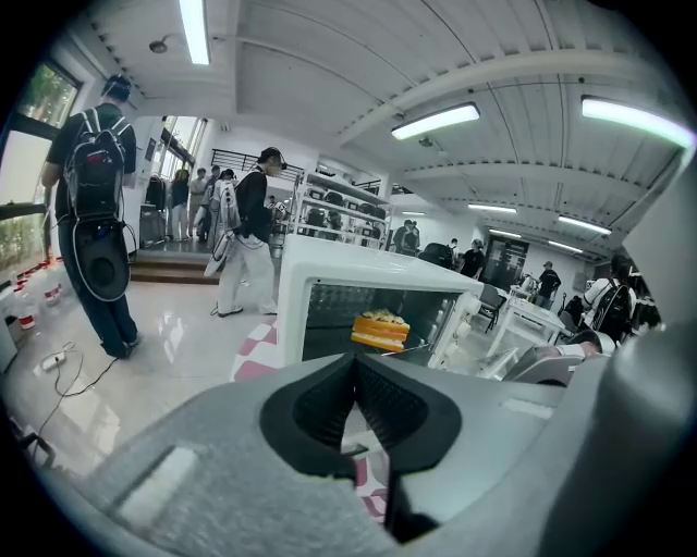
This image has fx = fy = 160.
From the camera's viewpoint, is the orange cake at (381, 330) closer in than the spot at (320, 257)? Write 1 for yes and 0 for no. 0
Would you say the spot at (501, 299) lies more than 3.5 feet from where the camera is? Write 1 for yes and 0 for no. 1
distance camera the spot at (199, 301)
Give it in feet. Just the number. 4.8
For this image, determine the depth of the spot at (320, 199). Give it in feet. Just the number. 8.5
